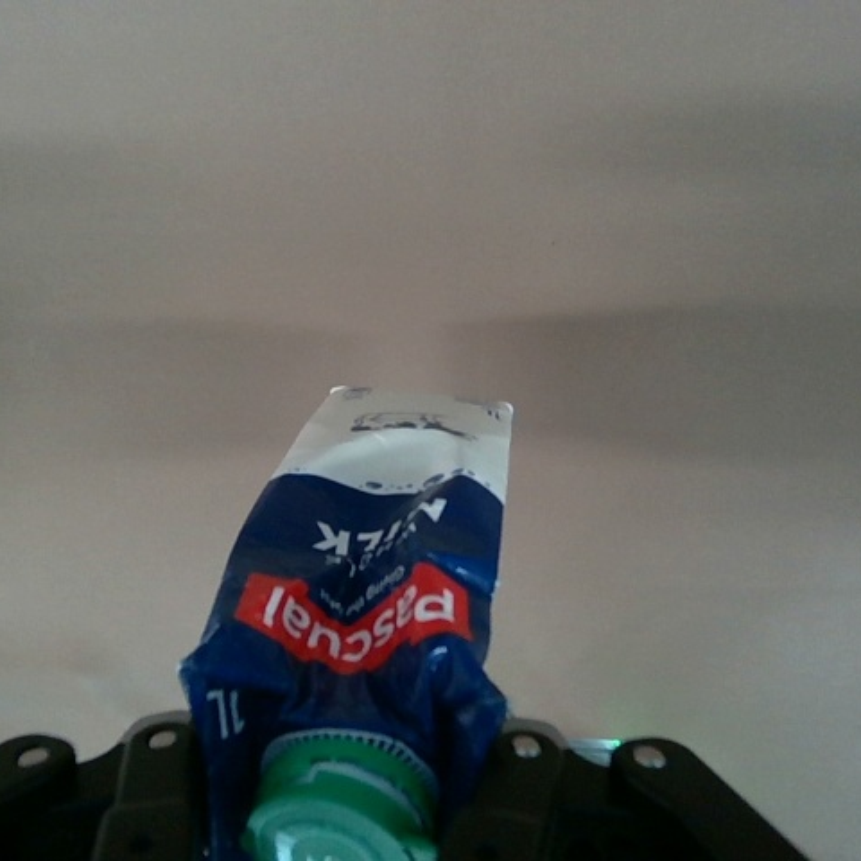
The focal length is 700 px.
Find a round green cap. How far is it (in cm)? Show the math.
Location: (339, 808)
Edges: (259, 796), (433, 796)
Apparent size = 433 - 259 = 174 px
Actual size: about 2.5 cm
Distance from the camera = focal length * actual size / apparent size = 700 * 2.5 / 174 = 10.1 cm
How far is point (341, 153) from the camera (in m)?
0.374
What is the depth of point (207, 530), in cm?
53.5
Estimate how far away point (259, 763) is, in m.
0.105
